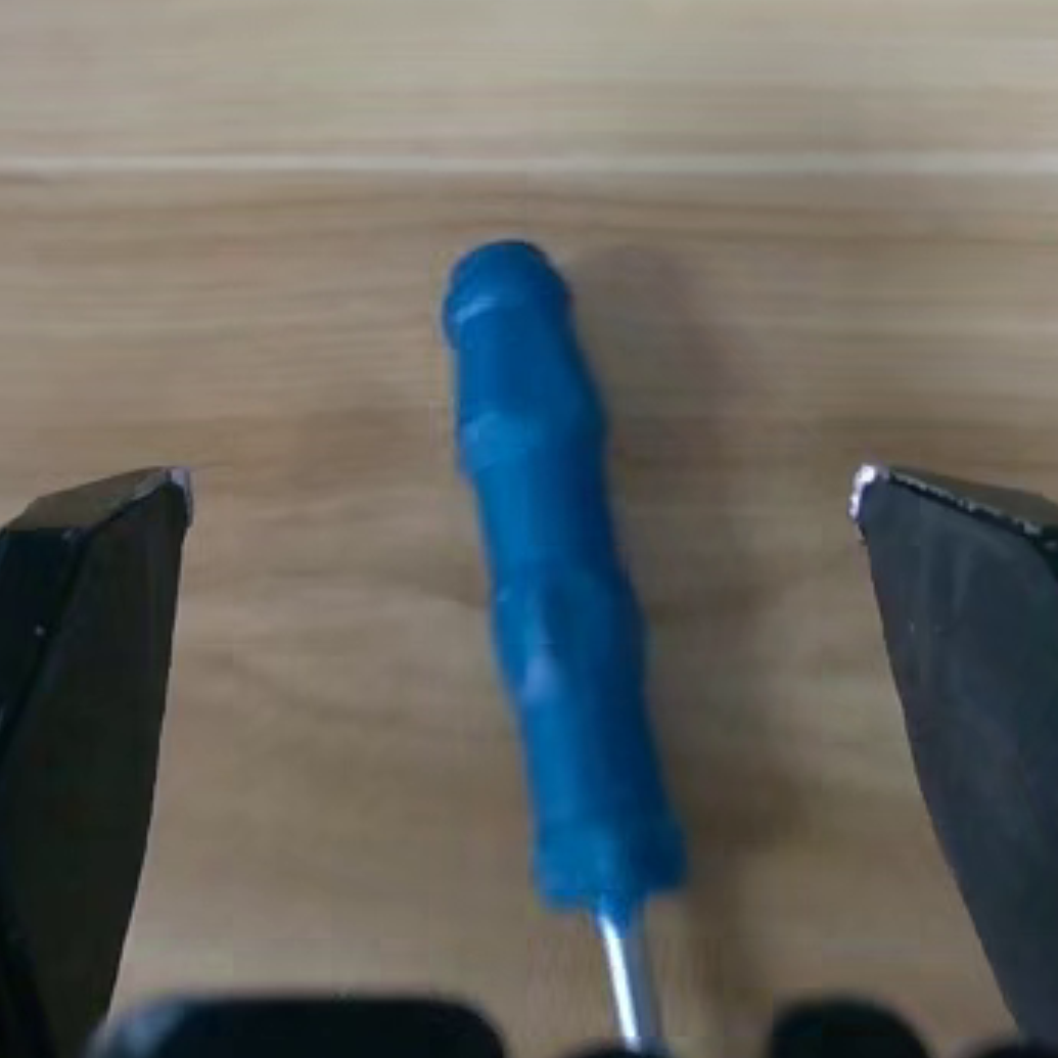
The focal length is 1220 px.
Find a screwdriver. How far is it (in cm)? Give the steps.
Position in the image: (559, 617)
Endpoints: (498, 663), (646, 636)
Size in the image = √((646 - 498)² + (663 - 636)²) = 150 px
True size ≈ 1.7 cm
Distance = focal length × true size / size in the image = 1220 × 1.7 / 150 = 13.8 cm
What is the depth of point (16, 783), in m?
0.065
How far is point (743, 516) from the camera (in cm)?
14.7
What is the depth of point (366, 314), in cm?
16.5
